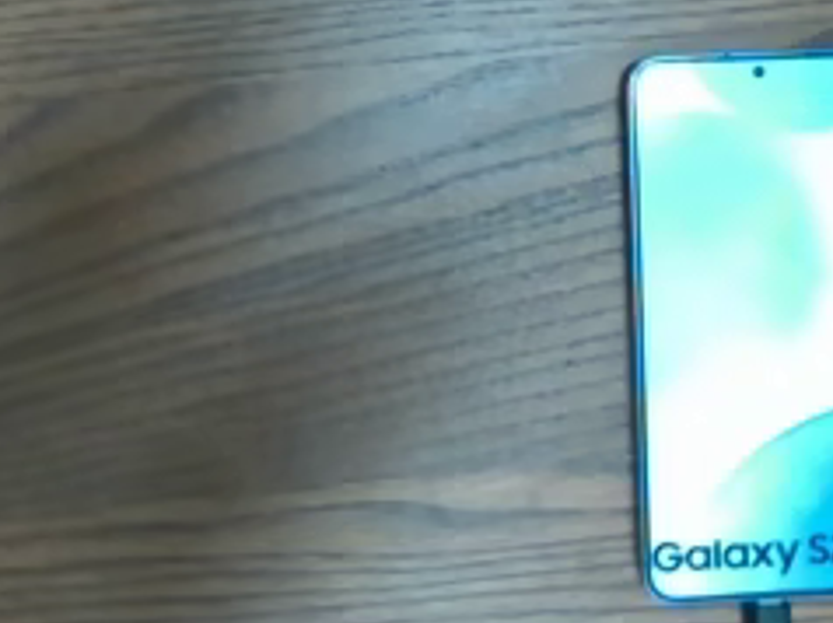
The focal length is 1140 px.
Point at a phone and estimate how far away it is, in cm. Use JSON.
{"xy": [750, 124], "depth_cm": 32.5}
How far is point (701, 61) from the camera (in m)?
0.324
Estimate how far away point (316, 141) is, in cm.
33.0
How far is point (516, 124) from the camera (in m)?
0.331
